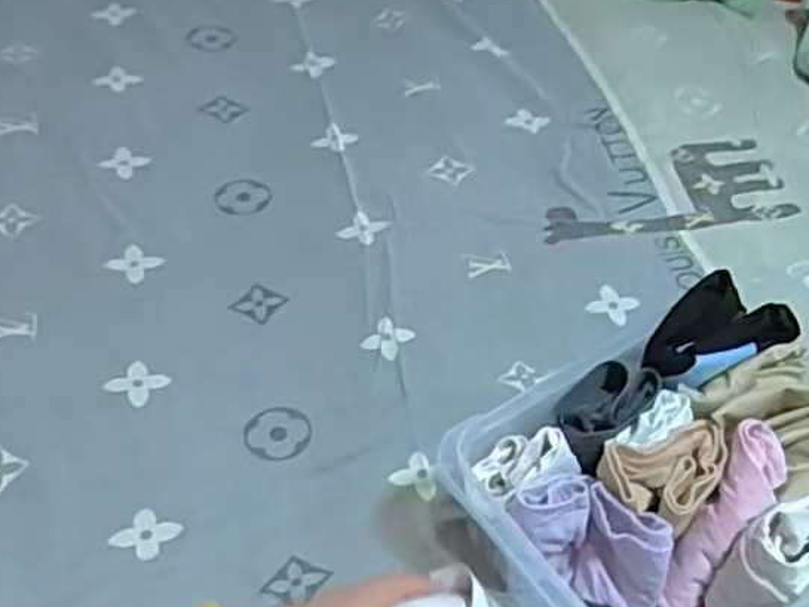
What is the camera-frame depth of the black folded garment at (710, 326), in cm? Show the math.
Edges: (640, 363), (795, 315)
True size across the view ~ 12.2 cm
Apparent size = sqrt((795 - 640)**2 + (363 - 315)**2) = 162 px
Focal length ~ 860 px
Depth = focal length * true size / apparent size = 860 * 12.2 / 162 = 64.8 cm
